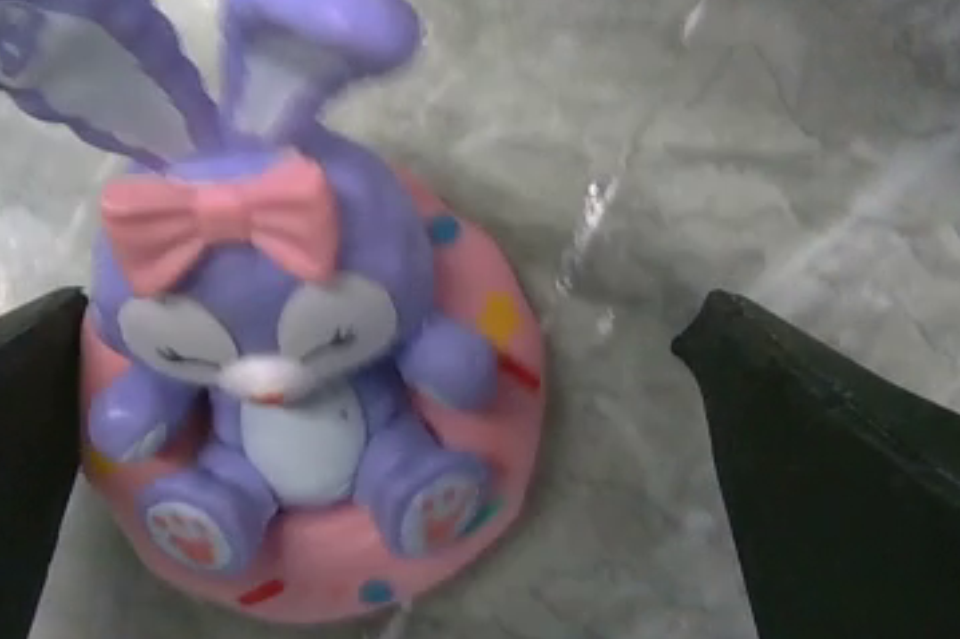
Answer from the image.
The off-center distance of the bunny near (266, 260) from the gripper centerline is 1.1 centimetres left.
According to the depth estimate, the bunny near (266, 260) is 10.3 centimetres from the camera.
